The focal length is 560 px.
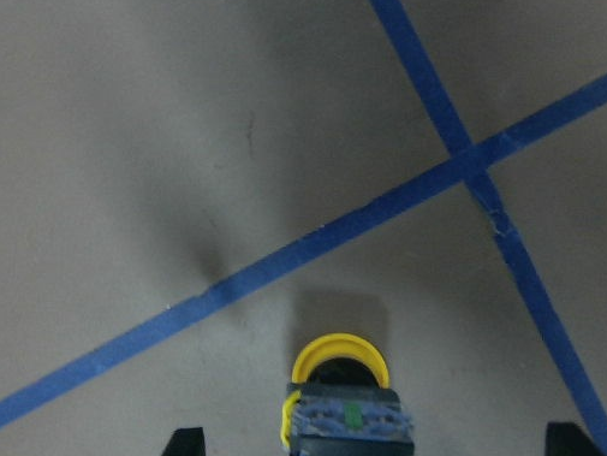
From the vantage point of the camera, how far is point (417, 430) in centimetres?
23.2

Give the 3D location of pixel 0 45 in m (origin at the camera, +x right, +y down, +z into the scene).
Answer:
(-0.114, -0.069, 0.217)

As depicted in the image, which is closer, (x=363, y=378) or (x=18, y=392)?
(x=363, y=378)

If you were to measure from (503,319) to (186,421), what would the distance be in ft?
0.45

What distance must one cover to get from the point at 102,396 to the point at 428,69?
0.19 m

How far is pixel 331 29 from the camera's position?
0.21m

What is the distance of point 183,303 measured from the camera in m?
0.23

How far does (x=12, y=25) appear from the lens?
216mm

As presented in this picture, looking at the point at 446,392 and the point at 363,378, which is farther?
the point at 446,392

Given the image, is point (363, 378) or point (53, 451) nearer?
point (363, 378)

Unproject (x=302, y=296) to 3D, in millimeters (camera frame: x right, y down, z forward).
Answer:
(0, 28, 226)

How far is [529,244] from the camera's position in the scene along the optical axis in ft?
0.73

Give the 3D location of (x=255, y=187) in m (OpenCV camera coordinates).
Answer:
(-0.019, -0.016, 0.222)

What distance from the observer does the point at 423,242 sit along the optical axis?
0.22 meters

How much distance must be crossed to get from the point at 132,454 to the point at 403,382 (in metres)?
0.12

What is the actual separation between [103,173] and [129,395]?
0.09 m

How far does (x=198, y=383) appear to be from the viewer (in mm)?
231

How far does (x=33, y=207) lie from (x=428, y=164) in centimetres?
15.6

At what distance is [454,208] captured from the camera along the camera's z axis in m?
0.22

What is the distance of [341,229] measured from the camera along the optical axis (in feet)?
0.73

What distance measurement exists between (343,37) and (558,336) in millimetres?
149
